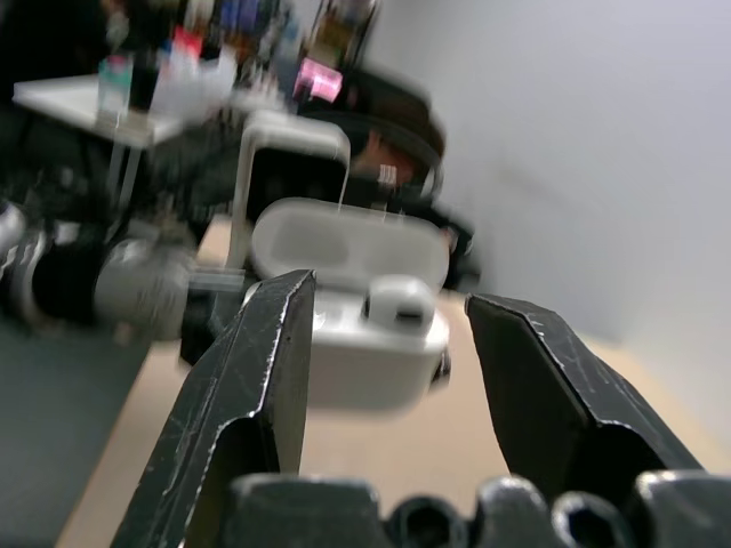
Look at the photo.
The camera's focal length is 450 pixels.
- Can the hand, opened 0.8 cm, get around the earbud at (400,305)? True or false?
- False
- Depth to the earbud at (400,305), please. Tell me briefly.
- Relative to the camera, the earbud at (400,305) sits at a depth of 12.7 cm.
